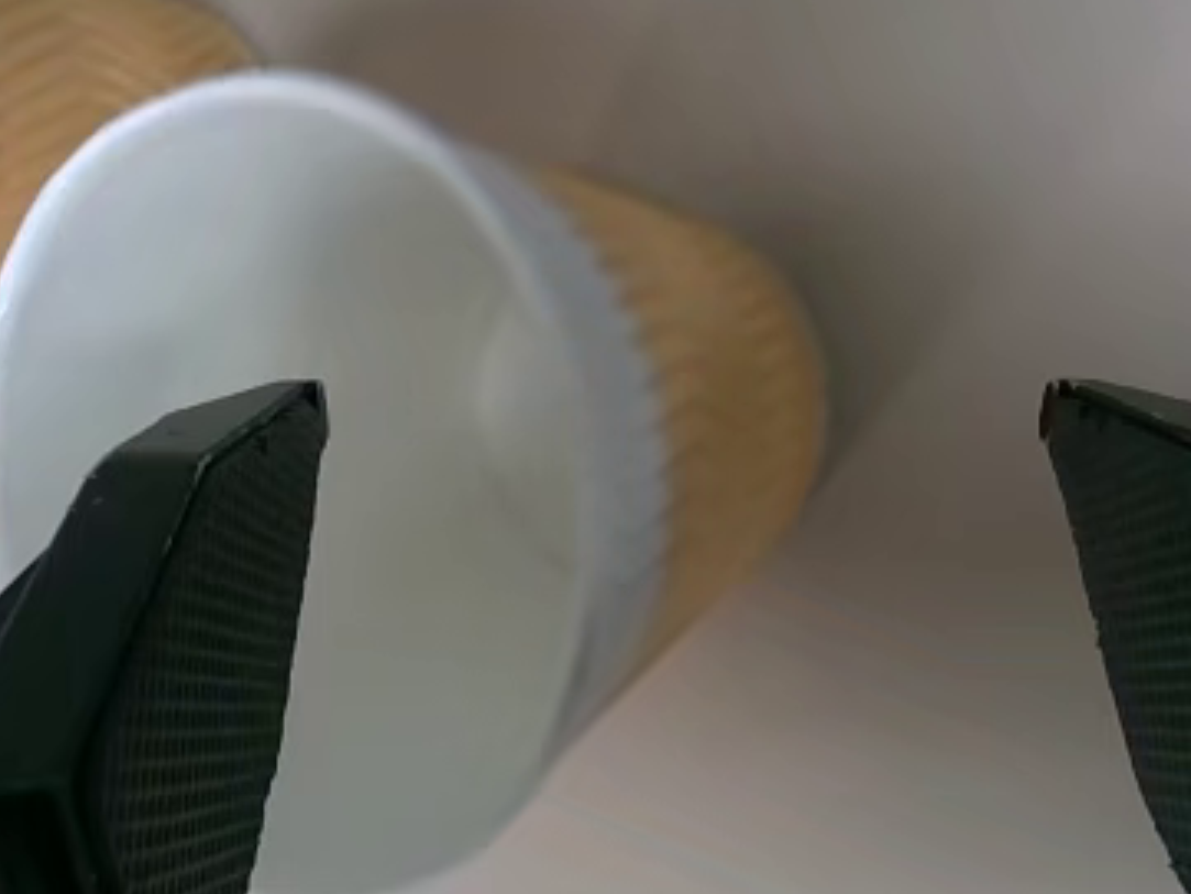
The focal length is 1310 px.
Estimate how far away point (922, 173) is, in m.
0.17
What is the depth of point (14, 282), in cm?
13.1
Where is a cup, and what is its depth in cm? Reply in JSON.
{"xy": [575, 384], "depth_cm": 10.4}
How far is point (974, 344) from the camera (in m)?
0.17
